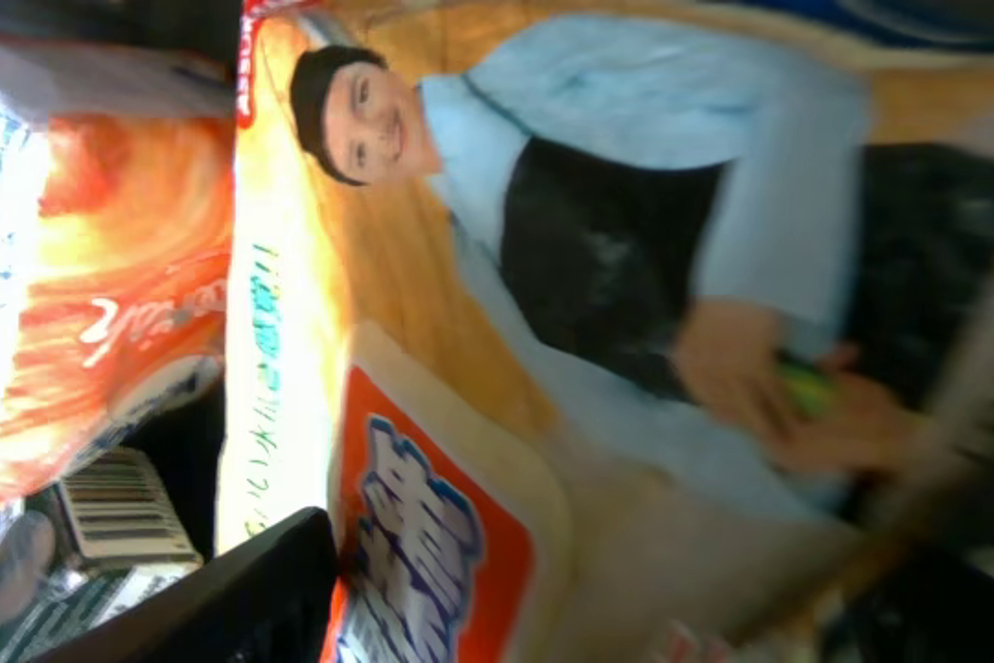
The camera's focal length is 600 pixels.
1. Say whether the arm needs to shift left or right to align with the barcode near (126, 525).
Left
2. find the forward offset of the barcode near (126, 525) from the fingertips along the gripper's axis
0.017 metres
